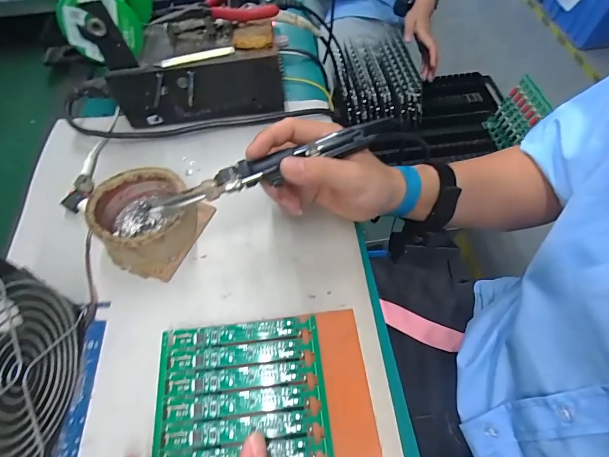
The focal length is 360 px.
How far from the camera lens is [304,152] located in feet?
0.942

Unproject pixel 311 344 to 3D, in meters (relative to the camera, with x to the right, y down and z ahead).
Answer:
(0.005, 0.092, 0.281)

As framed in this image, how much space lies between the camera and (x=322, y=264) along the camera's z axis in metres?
0.328

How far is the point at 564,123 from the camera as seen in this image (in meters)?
0.351

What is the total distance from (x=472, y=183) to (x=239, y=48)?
0.904ft

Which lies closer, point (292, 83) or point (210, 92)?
point (210, 92)

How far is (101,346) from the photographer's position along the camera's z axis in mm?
289

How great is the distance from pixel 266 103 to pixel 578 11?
200.5cm

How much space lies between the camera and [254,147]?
0.278m

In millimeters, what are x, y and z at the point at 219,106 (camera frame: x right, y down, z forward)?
(-96, -137, 400)

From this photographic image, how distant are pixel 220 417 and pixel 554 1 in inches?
88.68

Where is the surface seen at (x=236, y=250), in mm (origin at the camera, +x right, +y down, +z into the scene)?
(-64, 21, 338)

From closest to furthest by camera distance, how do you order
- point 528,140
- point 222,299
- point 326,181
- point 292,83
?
point 326,181 → point 222,299 → point 528,140 → point 292,83

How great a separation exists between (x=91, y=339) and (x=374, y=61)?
69.9 cm

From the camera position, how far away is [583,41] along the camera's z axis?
165.1 centimetres

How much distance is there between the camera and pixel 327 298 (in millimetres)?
311

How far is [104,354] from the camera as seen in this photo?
287mm

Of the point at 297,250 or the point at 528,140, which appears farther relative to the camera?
the point at 528,140

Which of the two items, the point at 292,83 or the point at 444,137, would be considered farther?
the point at 444,137

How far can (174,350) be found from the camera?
0.275 meters

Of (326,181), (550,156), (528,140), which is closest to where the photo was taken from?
(326,181)

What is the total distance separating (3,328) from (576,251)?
418 millimetres

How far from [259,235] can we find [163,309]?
0.349 ft
